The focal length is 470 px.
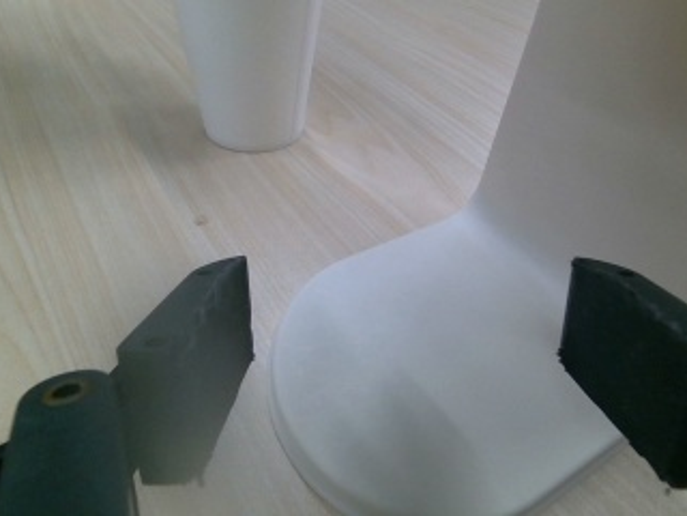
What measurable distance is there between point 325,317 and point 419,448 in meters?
0.05

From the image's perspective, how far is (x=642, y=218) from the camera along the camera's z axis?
144mm

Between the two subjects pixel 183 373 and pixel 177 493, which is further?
pixel 177 493

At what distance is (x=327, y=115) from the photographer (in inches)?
11.37

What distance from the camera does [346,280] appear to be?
17.3 cm

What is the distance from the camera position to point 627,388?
0.08 metres

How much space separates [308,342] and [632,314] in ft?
0.32

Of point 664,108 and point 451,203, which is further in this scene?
point 451,203

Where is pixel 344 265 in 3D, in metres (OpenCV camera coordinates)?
(0.001, 0.003, 0.179)

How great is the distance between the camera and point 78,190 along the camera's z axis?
21.7 cm

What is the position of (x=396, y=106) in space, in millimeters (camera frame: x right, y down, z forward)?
(35, -99, 304)

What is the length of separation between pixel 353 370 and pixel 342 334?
0.047ft

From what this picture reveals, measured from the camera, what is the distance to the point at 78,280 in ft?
0.59

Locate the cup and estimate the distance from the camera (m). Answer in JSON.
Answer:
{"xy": [250, 69], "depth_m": 0.216}

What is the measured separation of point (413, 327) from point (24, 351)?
0.421 ft

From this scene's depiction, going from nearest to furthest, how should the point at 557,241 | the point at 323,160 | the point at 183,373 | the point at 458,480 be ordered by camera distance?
1. the point at 183,373
2. the point at 458,480
3. the point at 557,241
4. the point at 323,160

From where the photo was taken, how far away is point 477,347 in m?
0.16

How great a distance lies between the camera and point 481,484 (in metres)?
0.12
